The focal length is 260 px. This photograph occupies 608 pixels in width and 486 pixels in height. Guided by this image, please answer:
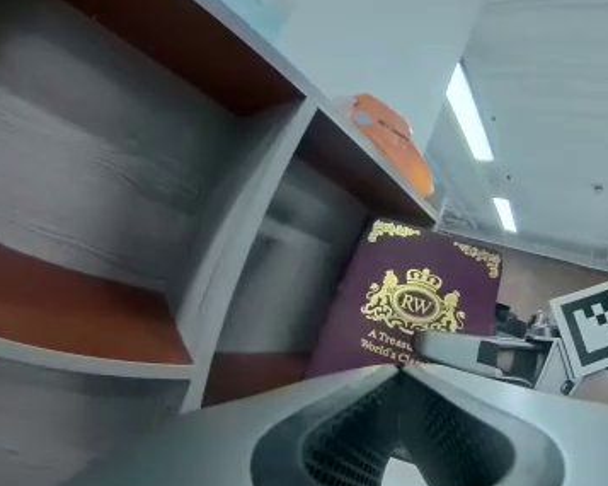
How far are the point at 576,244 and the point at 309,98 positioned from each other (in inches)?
206.31

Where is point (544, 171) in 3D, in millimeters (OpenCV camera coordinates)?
(2631, -839, 1971)

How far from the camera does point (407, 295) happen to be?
239 mm

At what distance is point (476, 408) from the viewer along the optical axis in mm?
58

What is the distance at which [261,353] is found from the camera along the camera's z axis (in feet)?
1.18

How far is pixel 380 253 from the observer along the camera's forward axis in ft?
0.88

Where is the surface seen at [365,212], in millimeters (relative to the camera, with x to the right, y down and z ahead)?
(100, -52, 422)

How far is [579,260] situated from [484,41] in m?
4.38

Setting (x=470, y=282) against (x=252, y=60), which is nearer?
(x=252, y=60)

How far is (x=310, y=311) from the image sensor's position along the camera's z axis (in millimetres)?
402

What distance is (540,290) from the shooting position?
3286 millimetres

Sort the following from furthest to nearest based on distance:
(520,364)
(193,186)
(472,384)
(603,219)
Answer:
1. (603,219)
2. (193,186)
3. (520,364)
4. (472,384)

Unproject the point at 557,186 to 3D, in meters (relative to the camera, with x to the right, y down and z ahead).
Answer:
(2.959, -0.695, 2.018)

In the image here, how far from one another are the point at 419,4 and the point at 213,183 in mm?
523

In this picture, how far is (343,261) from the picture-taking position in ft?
1.38

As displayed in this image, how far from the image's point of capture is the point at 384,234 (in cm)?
27.3

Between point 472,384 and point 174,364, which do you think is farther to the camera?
point 174,364

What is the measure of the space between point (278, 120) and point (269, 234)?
0.16 metres

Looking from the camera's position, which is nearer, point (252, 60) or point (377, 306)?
point (252, 60)

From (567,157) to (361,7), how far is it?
2837mm

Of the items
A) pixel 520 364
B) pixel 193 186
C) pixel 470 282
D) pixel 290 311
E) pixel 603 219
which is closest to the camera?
pixel 520 364

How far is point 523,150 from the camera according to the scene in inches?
76.00

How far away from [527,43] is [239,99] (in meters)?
2.08
